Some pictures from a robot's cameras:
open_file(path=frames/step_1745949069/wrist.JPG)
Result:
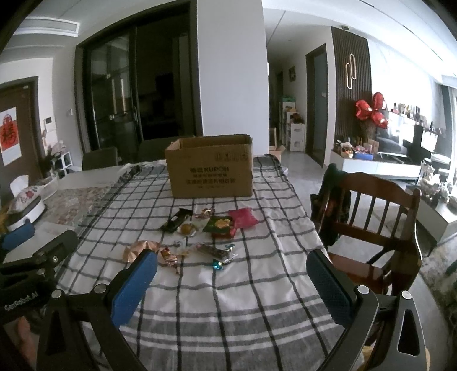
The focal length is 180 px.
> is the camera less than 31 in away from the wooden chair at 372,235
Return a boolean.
true
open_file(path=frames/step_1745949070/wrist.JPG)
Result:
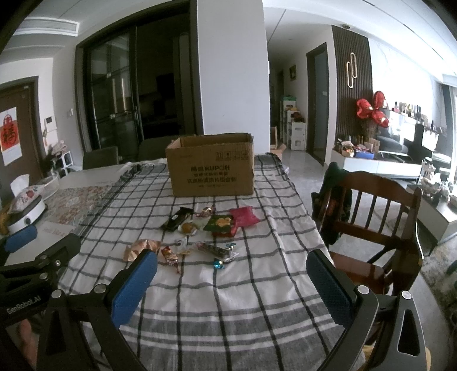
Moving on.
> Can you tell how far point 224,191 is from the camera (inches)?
19.8 in
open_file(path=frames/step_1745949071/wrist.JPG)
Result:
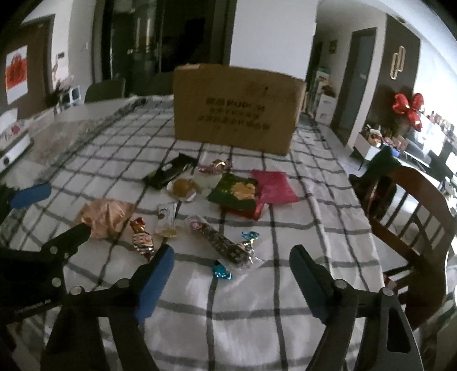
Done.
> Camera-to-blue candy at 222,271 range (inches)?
6.0 in
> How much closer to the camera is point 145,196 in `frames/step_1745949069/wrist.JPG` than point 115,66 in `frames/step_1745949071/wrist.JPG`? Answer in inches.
32.4 in
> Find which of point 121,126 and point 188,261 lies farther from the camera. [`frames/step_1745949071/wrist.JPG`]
point 121,126
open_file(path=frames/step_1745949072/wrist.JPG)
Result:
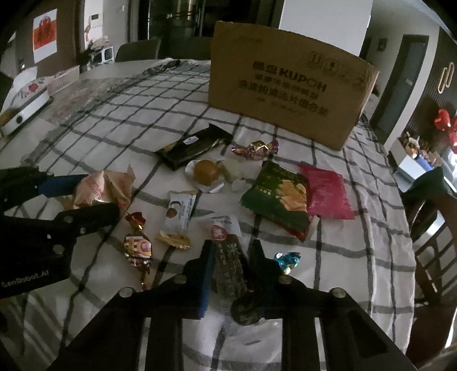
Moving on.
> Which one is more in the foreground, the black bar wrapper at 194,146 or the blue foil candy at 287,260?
the blue foil candy
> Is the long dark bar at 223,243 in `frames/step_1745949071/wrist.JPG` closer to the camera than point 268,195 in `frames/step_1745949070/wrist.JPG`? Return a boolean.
true
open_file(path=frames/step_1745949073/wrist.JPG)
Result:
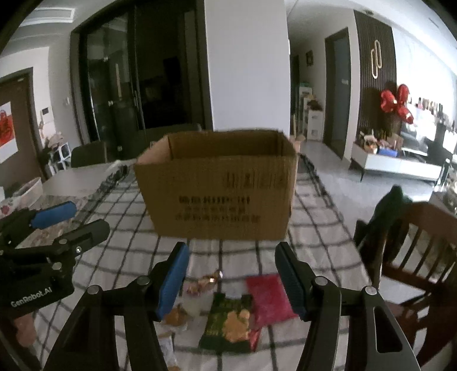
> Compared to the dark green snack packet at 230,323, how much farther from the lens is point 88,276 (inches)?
2.8 in
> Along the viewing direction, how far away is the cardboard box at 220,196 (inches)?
9.7 in
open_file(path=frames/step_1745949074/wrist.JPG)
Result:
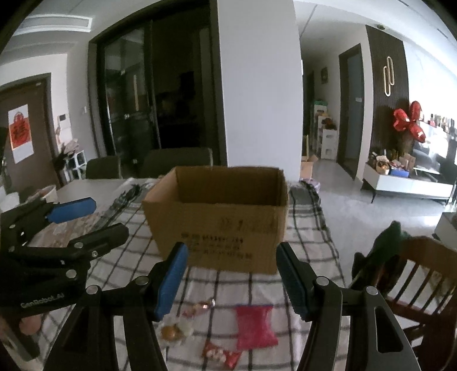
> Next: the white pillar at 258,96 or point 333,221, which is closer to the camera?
the white pillar at 258,96
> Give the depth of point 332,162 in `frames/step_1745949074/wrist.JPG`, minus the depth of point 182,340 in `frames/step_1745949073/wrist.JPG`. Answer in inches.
111.6 in
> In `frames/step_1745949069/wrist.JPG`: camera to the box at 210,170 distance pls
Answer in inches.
18.7 in
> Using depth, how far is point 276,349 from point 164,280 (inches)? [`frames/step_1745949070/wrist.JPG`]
8.1 in
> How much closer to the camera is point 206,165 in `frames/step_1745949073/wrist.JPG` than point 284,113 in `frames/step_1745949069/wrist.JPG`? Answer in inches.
137.7 in
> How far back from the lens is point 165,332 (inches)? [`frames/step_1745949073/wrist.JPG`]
6.3 in
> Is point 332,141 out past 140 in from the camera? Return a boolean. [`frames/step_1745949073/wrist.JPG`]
false
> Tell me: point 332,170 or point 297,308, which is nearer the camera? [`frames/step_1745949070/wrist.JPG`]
point 297,308
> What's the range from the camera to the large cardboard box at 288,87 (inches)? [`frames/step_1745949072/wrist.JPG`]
8.4 in
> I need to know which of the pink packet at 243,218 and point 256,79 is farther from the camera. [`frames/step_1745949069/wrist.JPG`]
point 256,79
